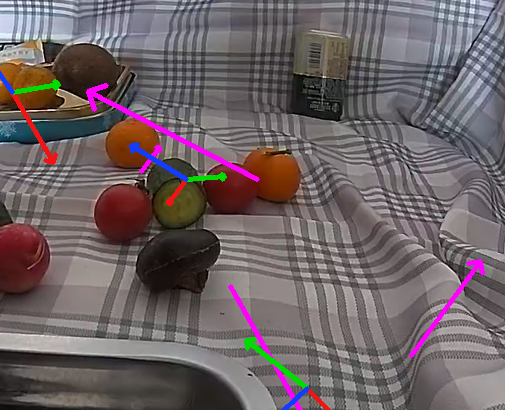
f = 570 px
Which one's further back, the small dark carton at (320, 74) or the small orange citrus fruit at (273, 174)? I think the small dark carton.
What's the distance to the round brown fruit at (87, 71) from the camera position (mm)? 498 mm from the camera.
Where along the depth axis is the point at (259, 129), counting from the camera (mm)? It's about 513 mm away.
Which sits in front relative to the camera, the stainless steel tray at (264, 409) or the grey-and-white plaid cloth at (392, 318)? The stainless steel tray is closer to the camera.
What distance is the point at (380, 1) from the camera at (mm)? 565 mm or so.
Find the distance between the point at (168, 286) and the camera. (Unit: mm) Looks like 284 mm.
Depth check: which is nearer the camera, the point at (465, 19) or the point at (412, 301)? It's the point at (412, 301).
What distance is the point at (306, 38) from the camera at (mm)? Approximately 573 mm.
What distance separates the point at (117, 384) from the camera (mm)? Looks like 223 mm.
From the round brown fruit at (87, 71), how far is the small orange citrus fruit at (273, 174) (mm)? Around 226 mm.
